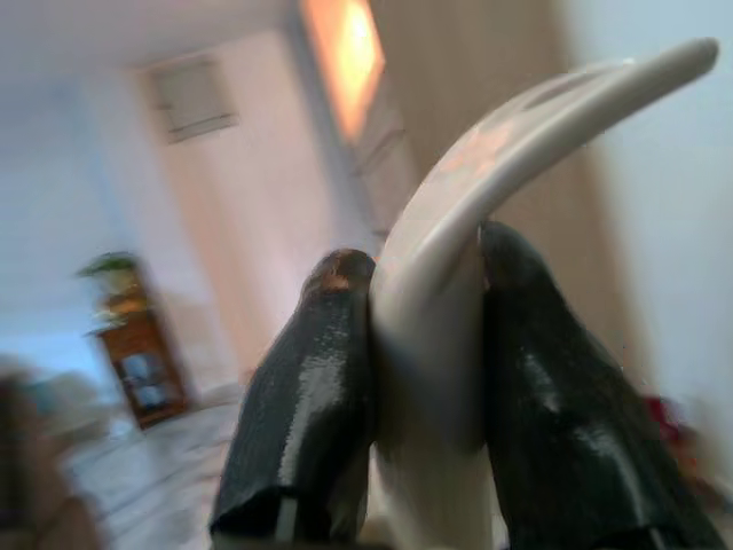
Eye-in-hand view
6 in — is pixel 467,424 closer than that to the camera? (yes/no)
Yes
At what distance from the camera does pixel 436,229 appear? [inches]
Looks like 2.6 in.
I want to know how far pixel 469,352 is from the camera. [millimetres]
Around 68 mm.
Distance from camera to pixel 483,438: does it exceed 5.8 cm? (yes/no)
Yes
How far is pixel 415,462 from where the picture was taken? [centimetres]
About 7.7 cm from the camera.
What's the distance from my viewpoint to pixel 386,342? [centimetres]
I'd estimate 6.8 cm.
